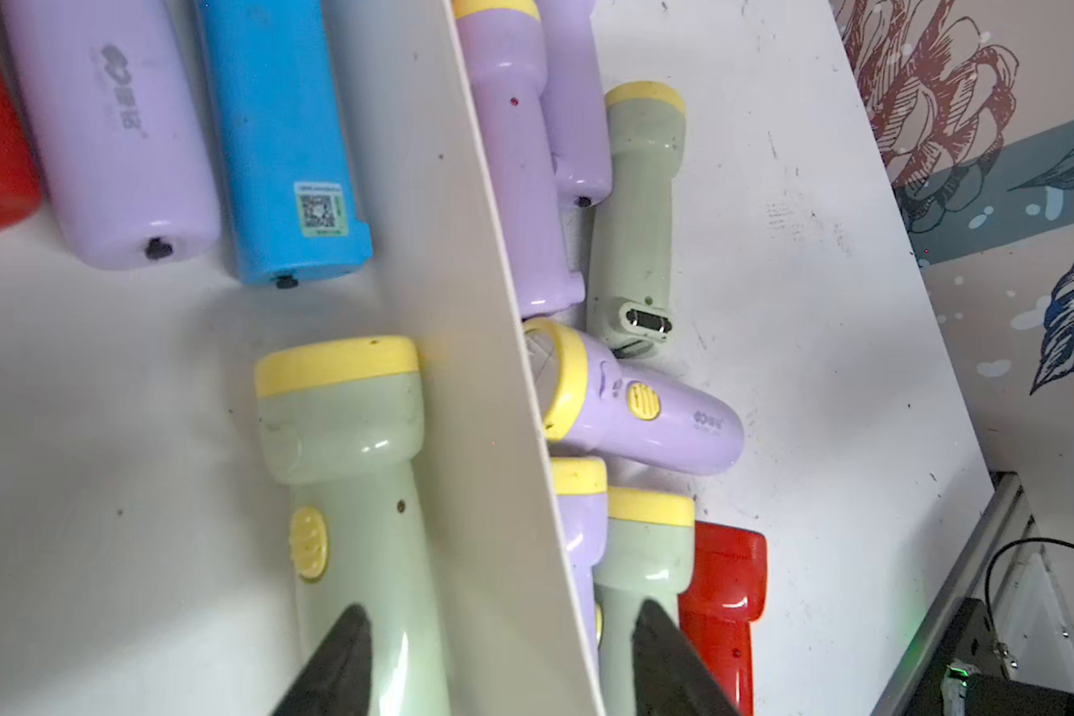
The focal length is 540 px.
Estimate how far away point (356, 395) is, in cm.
14.0
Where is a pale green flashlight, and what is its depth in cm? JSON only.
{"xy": [354, 481], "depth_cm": 14.1}
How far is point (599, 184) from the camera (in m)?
0.24
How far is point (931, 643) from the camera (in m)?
0.38
